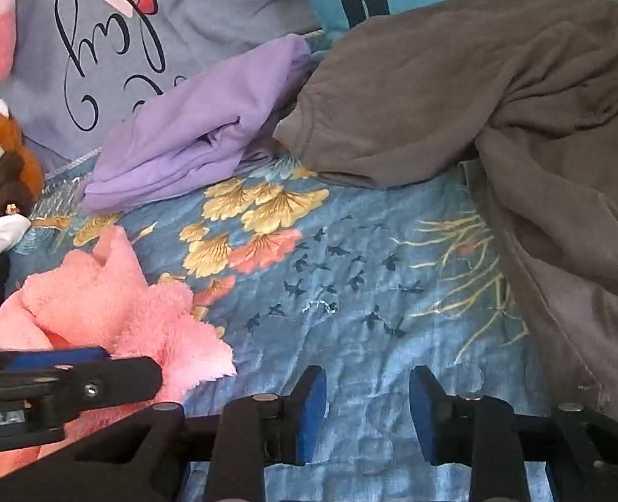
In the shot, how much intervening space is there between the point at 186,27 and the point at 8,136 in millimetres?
354

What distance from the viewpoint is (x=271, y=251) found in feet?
0.97

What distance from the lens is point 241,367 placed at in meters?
0.23

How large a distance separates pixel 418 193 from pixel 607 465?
233mm

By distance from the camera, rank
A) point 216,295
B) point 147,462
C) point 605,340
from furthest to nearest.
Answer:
point 216,295 → point 605,340 → point 147,462

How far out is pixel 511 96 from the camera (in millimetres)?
259

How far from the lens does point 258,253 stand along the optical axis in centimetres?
29.9

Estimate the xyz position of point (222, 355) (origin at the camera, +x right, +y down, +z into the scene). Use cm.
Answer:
(-4.6, 5.4, 23.1)

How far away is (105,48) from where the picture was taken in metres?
0.63

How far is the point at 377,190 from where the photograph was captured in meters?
0.29

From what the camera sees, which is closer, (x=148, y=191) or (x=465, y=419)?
(x=465, y=419)

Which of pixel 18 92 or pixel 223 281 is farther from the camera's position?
pixel 18 92

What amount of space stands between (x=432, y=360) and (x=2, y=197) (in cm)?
72.1

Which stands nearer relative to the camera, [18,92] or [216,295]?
[216,295]

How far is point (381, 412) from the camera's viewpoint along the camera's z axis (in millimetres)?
186

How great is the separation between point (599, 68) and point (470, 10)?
0.15 m

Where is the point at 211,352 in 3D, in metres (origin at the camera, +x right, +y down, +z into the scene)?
(-0.052, 0.052, 0.231)

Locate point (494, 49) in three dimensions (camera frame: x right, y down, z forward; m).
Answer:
(0.136, -0.157, 0.303)

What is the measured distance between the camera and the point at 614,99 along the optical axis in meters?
0.23

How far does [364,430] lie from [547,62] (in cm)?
25.2

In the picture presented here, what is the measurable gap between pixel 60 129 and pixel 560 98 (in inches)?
30.65

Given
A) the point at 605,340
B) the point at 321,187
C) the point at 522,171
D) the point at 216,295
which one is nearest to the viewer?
the point at 605,340

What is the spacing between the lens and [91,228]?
0.46 meters
